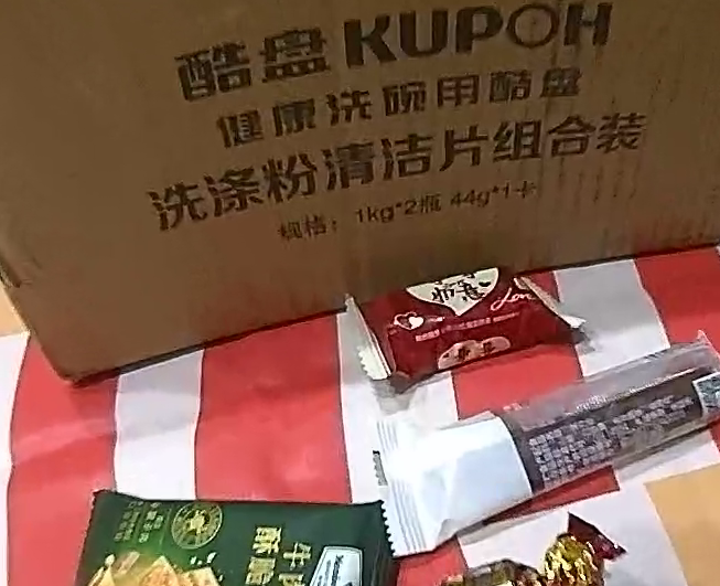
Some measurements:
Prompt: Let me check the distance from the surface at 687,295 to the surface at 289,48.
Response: approximately 144 mm

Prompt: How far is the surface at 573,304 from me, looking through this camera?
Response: approximately 203 mm

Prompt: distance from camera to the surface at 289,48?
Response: approximately 148 mm

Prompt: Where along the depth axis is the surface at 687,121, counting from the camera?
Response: approximately 176 mm

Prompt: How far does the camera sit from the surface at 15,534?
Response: approximately 173 mm

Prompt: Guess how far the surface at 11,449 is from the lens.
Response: approximately 196 mm

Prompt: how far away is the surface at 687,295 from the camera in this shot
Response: approximately 201 mm

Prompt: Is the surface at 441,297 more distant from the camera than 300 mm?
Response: no

